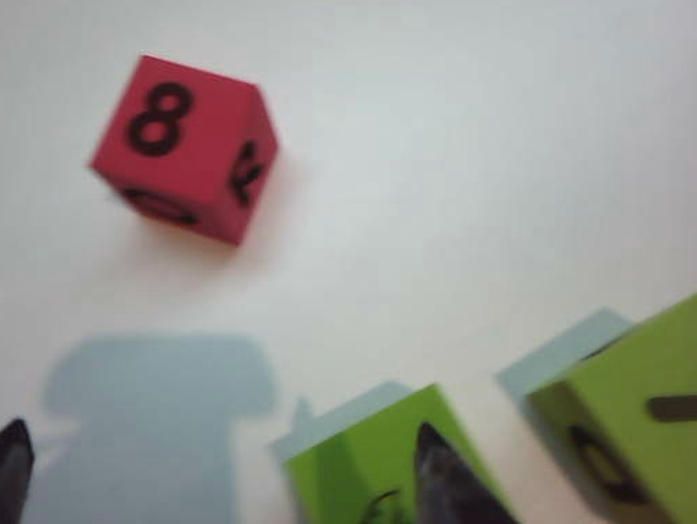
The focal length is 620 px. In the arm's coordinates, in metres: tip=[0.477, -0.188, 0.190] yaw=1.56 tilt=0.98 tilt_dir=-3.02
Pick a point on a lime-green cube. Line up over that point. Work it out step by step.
Lime-green cube: pixel (628, 407)
Going straight down, the gripper lands at: (311, 478)
Error right in the picture ≈ 0.089 m
Error up in the picture ≈ 0.019 m
Picture right, in the arm's axes = (cos(yaw), sin(yaw)) = (cos(1.56), sin(1.56)) = (0.011, 1.000)
Picture up, in the arm's axes = (-sin(yaw), cos(yaw)) = (-1.000, 0.011)
Move = error right * picture right + error up * picture up = 0.089 * (0.011, 1.000) + 0.019 * (-1.000, 0.011) = (-0.018, 0.089) m
New position = tip + move = (0.477, -0.188) + (-0.018, 0.089) = (0.459, -0.099) m
Length of the move = sqrt((-0.018)^2 + 0.089^2) = 0.091 m
Lined up before the move (within 0.02 m)? 0.091 >= 0.02, so no
